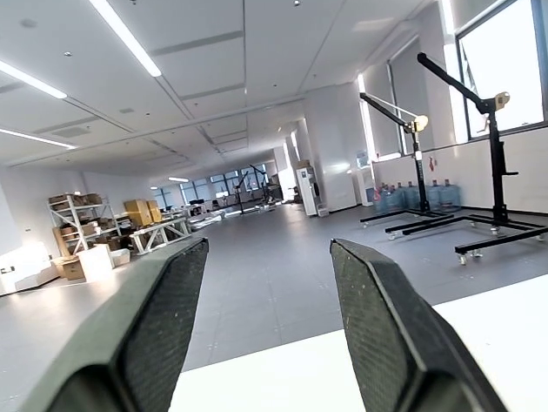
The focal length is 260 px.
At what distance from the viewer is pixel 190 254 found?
0.083 metres

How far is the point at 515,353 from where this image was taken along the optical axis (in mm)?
346

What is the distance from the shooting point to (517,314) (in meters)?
0.420

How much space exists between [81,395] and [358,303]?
0.066 meters

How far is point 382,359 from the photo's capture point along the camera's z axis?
0.059 metres

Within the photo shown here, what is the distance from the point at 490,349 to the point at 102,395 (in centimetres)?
49.8

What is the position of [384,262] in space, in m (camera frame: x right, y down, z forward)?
(0.030, 0.015, 0.071)

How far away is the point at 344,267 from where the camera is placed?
3.33 inches

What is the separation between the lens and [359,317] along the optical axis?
0.073 meters

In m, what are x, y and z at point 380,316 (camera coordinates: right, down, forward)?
(0.025, 0.026, 0.061)

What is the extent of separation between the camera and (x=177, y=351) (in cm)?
7.2

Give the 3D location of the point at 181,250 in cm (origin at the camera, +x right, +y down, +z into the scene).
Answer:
(-2.8, 1.3, 7.9)

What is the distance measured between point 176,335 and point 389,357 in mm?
55

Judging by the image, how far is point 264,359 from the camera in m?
0.461

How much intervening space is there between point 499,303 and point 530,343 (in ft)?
0.376

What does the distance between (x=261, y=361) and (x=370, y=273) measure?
1.549ft

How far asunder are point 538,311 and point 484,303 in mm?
75

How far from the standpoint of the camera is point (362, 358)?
0.071 meters
